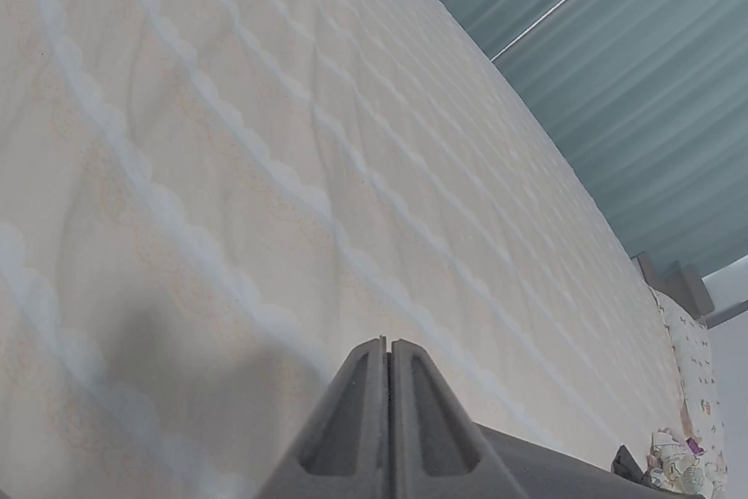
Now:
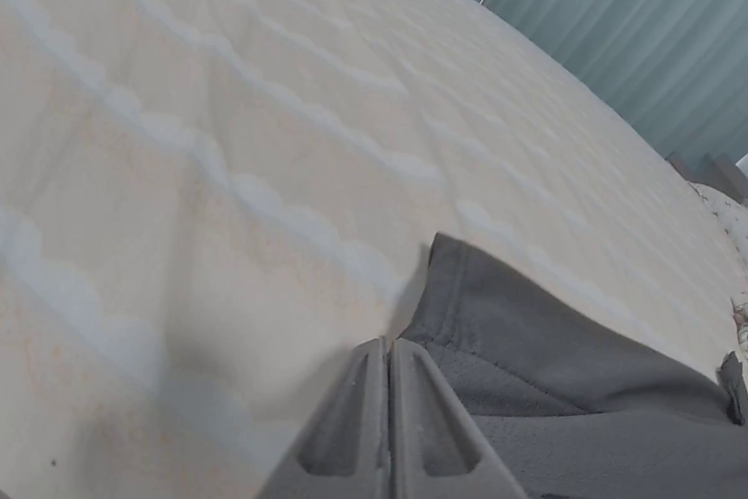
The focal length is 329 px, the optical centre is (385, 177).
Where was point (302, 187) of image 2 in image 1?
[138, 355]
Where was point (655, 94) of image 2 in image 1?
[642, 192]
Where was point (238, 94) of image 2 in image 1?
[108, 206]
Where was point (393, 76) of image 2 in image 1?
[327, 179]
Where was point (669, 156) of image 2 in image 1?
[640, 254]
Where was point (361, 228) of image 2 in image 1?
[192, 413]
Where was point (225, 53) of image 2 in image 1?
[118, 136]
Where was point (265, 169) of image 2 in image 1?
[103, 326]
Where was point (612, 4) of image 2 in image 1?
[625, 94]
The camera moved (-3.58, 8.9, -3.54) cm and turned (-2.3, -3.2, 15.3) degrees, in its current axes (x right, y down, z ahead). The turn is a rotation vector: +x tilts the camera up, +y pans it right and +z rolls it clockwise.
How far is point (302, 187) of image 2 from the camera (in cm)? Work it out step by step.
Same point in image 1: (138, 355)
Lens distortion: too large to triangulate
Depth by eye ~ 15.1 cm
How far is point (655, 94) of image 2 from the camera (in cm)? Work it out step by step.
Same point in image 1: (642, 192)
Lens distortion: too large to triangulate
Depth by eye ~ 131.5 cm
